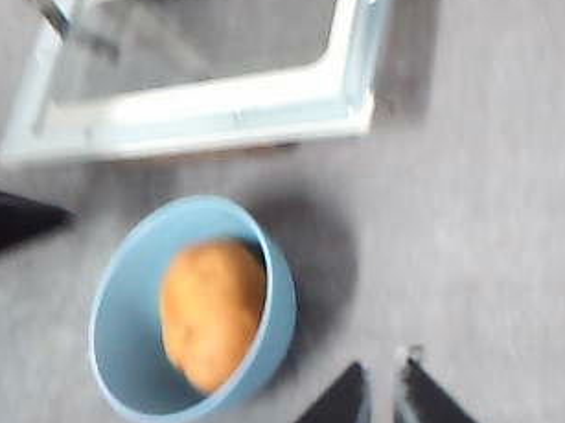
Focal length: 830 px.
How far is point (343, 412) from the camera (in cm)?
10.9
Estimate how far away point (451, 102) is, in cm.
46.6
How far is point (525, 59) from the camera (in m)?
0.453
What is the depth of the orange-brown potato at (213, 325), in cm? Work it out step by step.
Real size ~ 7.9 cm
Endpoints: (213, 241), (213, 390)
Apparent size = 390 - 241 = 149 px
Depth = focal length * real size / apparent size = 830 * 7.9 / 149 = 44.0 cm
